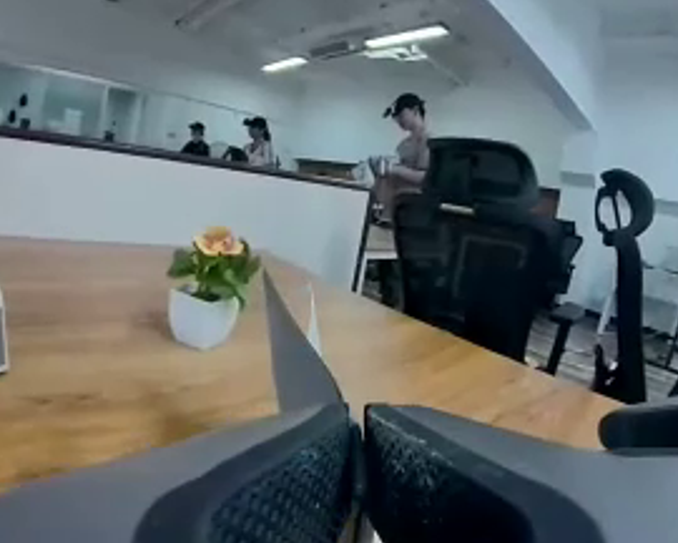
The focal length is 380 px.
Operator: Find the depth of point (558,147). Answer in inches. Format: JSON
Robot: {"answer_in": 151.2}
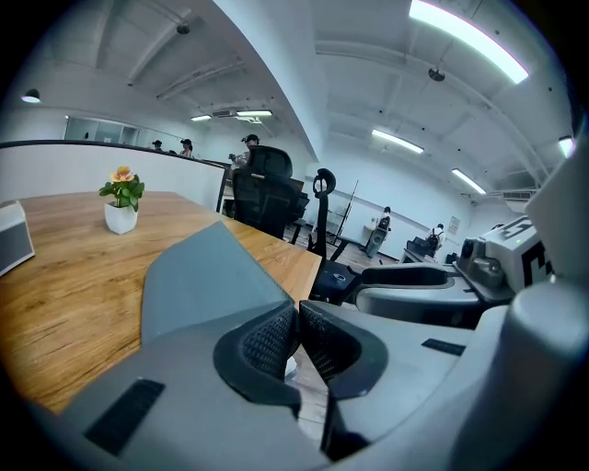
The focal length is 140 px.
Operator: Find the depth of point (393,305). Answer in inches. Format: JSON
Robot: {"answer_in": 3.2}
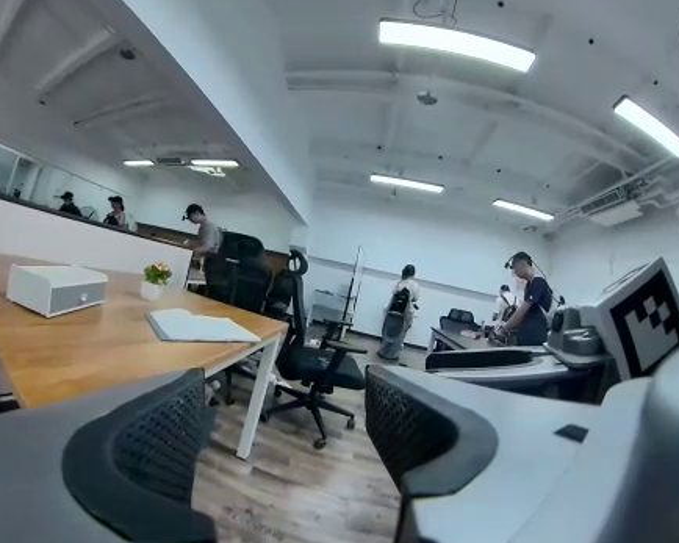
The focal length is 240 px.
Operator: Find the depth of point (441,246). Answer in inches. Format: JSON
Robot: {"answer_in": 202.0}
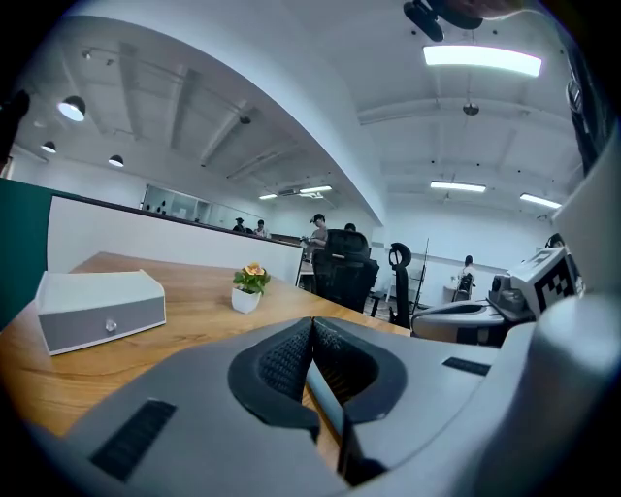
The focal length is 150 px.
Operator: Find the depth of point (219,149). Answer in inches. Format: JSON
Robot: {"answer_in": 143.2}
